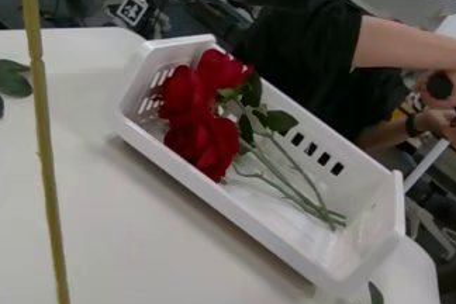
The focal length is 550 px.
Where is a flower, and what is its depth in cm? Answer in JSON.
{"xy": [213, 148], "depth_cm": 64.7}
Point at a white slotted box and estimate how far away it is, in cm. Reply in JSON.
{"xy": [355, 185], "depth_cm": 82.0}
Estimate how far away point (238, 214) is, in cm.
61.7
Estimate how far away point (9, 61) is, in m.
0.670
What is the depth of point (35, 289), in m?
0.411
